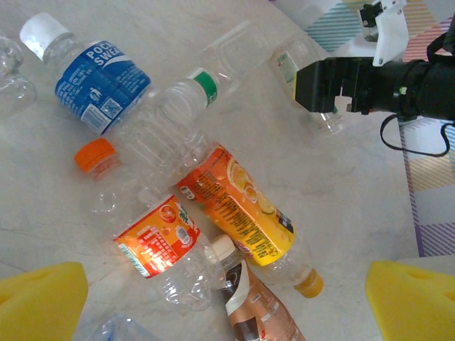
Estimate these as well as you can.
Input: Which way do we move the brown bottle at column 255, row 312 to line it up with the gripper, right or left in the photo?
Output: left
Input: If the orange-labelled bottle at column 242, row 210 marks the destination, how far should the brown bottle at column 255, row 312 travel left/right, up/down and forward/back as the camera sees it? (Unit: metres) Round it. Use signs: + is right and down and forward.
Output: (-0.01, -0.09, +0.01)
